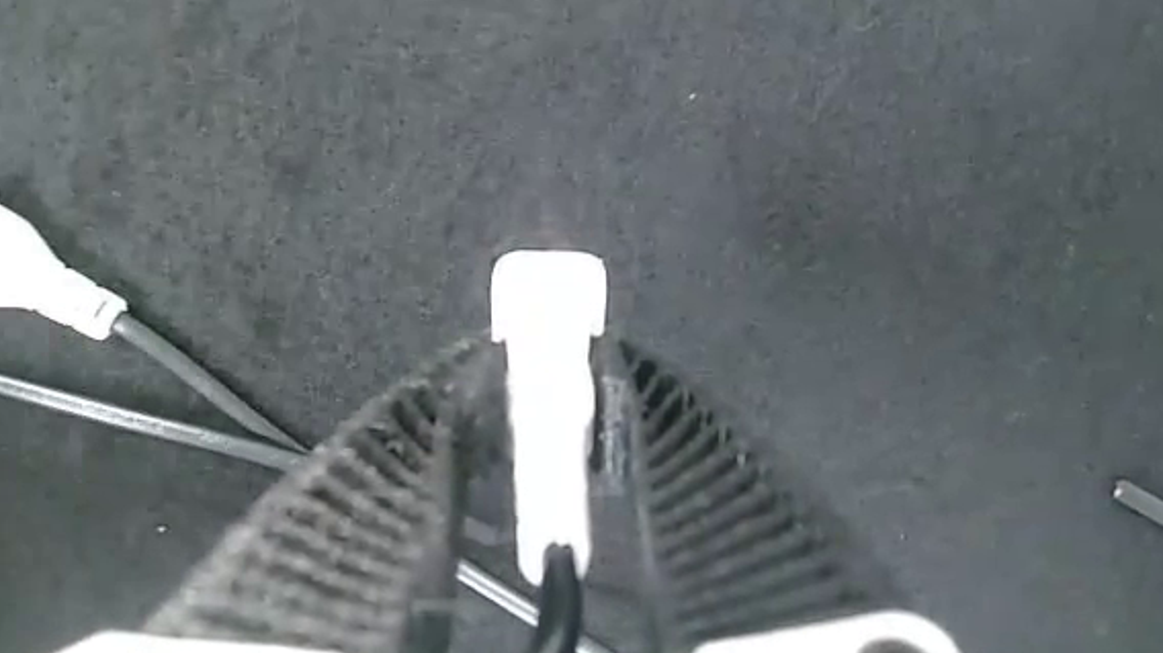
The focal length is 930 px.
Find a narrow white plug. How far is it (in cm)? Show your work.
Pixel: (549, 293)
Edges: (549, 252), (549, 543)
Size in the image = 543 - 252 = 291 px
Real size ≈ 3.9 cm
Distance = focal length × real size / size in the image = 930 × 3.9 / 291 = 12.5 cm
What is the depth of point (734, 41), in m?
0.19
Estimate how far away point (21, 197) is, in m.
0.19
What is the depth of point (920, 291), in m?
0.20
